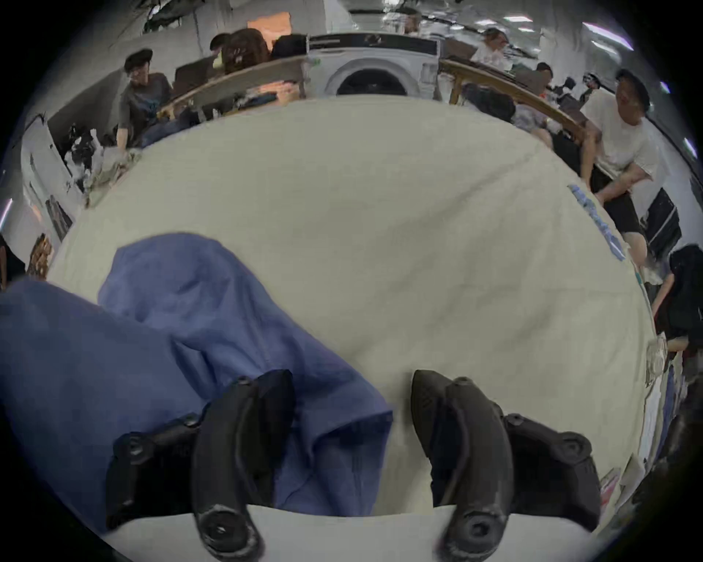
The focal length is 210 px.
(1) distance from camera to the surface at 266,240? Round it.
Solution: approximately 0.14 m
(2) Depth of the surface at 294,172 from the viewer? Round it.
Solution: approximately 0.19 m
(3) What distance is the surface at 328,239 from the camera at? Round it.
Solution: approximately 0.14 m
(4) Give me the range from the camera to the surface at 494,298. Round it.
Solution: approximately 0.12 m
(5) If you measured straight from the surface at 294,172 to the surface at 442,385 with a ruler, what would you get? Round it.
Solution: approximately 0.21 m
